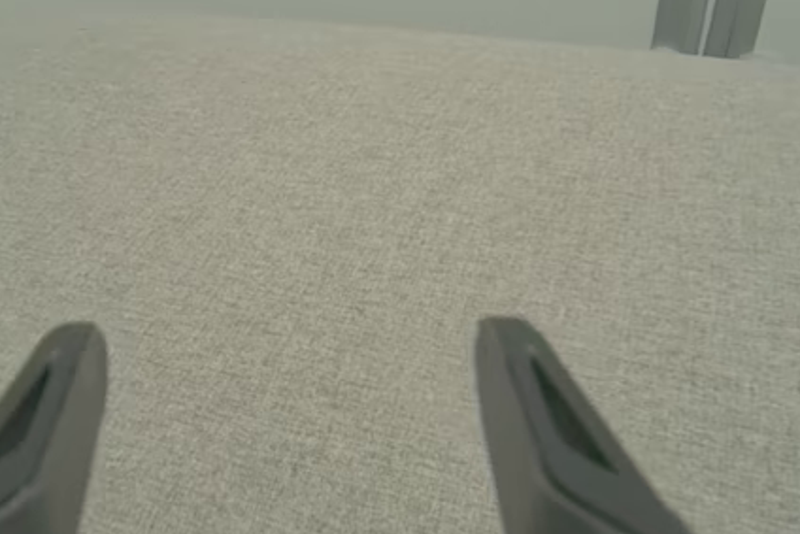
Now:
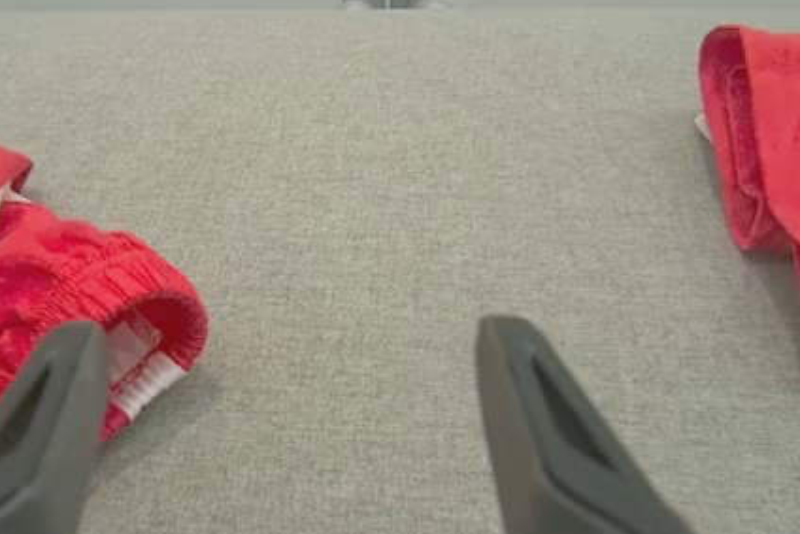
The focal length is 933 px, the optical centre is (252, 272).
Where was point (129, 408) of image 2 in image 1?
hidden
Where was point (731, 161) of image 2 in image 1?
out of view
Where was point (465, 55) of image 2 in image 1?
out of view
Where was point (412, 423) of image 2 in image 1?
out of view
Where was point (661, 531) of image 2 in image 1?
on the gripper
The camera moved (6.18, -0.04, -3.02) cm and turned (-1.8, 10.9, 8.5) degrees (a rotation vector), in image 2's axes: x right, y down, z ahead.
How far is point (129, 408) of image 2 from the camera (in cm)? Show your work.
Match in image 1: hidden, so can't triangulate
Depth by eye ~ 26.0 cm
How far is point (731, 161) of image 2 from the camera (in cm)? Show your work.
Match in image 1: out of view, so can't triangulate
Depth by eye ~ 32.1 cm
